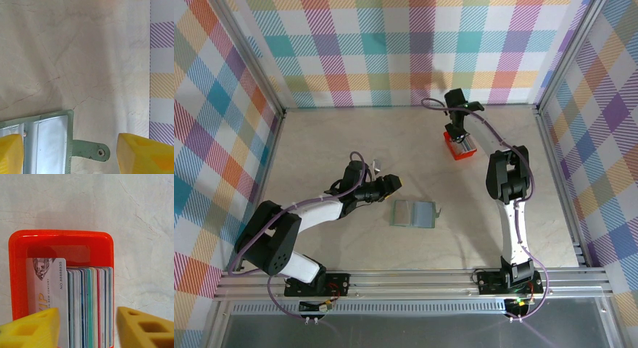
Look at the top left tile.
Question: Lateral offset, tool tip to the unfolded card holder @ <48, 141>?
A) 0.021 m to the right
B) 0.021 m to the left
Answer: B)

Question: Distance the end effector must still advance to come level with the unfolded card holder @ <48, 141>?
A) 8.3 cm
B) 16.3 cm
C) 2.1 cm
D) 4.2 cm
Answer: A)

